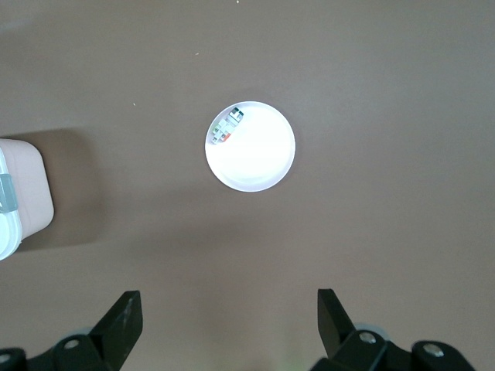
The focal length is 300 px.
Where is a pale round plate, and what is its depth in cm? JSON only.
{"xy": [250, 162], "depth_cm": 63.0}
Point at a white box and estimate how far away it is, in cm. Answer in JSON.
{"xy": [21, 161], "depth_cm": 56.1}
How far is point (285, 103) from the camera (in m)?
0.614
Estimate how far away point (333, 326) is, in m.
0.119
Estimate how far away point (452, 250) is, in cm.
64.9
